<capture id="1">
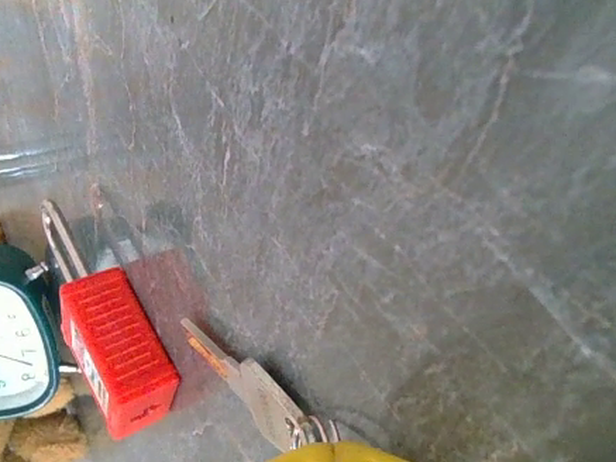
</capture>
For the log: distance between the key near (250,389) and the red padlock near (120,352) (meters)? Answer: 0.069 m
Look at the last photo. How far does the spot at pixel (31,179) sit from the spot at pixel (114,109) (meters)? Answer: 0.152 m
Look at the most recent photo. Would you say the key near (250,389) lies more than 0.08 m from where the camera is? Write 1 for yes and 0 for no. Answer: 1
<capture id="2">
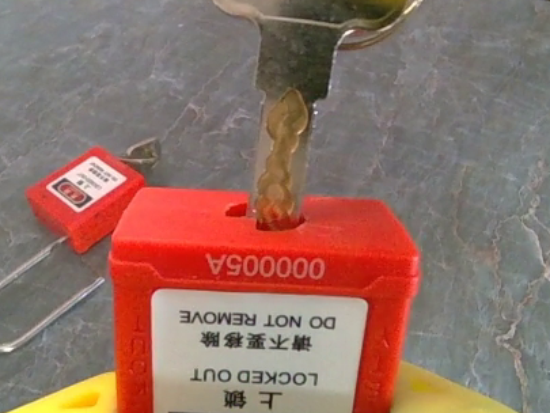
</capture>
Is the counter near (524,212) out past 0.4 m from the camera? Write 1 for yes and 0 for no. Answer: 0
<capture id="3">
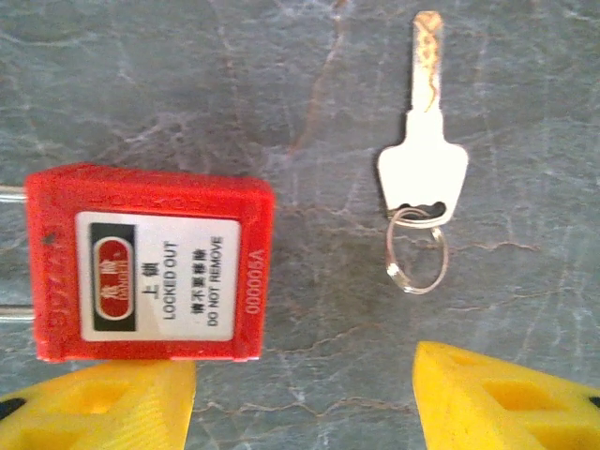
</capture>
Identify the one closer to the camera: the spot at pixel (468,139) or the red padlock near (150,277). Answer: the red padlock near (150,277)
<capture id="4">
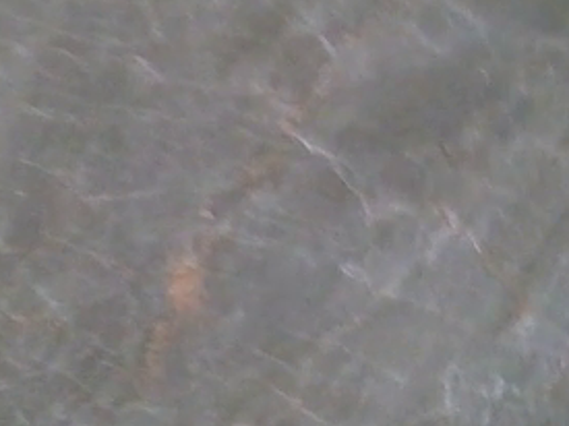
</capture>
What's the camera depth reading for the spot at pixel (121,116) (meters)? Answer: 0.275 m
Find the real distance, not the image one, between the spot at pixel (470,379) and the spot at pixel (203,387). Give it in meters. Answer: 0.077 m
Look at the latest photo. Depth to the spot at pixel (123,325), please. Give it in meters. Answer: 0.249 m
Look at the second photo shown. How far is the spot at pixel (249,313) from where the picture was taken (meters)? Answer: 0.066 m
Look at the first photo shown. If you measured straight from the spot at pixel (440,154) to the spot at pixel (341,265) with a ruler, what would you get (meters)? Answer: 0.028 m
